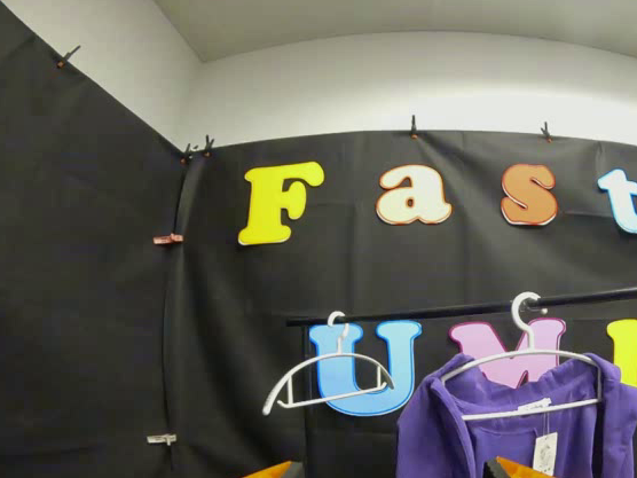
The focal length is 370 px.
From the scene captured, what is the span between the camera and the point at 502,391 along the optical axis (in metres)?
0.483

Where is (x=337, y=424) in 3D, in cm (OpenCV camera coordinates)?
(3.4, 59.8, 92.3)

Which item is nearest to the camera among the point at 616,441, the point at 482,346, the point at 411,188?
the point at 616,441

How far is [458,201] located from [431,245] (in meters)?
0.191

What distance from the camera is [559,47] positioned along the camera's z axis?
156.7 centimetres

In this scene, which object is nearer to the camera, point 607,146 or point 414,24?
point 607,146

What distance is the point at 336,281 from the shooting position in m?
1.068

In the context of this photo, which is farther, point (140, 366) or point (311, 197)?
point (311, 197)

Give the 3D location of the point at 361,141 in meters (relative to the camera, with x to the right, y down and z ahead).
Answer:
(0.137, -0.391, 1.242)

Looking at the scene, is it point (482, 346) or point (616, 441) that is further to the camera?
point (482, 346)

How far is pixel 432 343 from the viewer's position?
95.3 centimetres

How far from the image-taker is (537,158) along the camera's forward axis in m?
1.060

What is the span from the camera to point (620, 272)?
2.717ft

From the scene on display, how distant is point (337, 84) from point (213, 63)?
0.936 m

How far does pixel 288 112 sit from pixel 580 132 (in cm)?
131.1

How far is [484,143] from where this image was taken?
1.132m

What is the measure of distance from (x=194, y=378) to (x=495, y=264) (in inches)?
39.76

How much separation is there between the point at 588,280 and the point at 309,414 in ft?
3.082

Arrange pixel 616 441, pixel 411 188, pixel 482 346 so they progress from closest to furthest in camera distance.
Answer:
pixel 616 441 → pixel 482 346 → pixel 411 188

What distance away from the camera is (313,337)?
1.013 meters

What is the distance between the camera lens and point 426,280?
1020 millimetres

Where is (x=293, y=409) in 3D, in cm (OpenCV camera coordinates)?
(-9.2, 56.0, 96.7)

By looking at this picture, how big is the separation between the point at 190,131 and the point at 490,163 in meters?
1.491
